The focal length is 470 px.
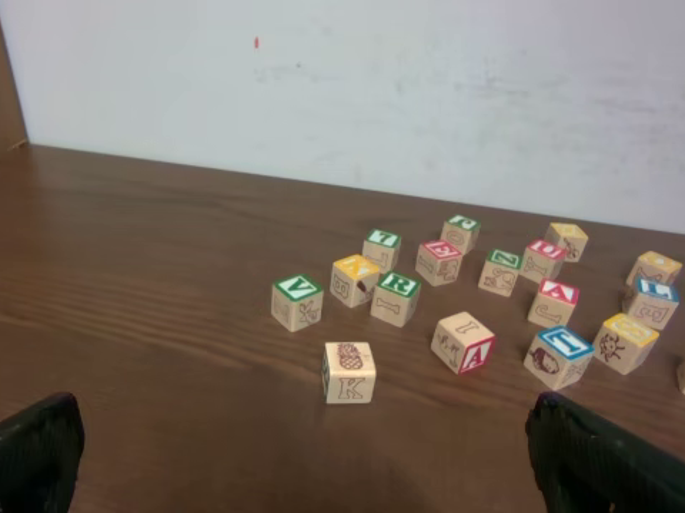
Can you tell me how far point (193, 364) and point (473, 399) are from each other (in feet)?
0.65

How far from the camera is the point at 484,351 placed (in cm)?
34.6

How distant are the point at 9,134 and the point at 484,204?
0.67 meters

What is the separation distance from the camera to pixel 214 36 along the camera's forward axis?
0.55 meters

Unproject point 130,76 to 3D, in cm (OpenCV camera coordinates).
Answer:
(-27.9, -23.8, 58.6)

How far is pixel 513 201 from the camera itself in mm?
614

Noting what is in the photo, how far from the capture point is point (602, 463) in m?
0.08

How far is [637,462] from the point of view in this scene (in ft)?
0.23

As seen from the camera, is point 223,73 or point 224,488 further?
point 223,73

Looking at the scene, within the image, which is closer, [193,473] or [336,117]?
[193,473]

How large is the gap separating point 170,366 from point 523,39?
490mm

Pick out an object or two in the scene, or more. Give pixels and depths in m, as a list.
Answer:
- white wall (414, 86): 0.557 m

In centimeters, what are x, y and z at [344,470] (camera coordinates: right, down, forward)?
(0.1, 12.5, 27.0)

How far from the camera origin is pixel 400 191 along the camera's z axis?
24.62 inches

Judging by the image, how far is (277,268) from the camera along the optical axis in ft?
1.44

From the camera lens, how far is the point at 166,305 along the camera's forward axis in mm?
372

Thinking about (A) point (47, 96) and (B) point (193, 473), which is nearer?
(B) point (193, 473)

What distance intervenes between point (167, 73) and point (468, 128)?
0.39 m
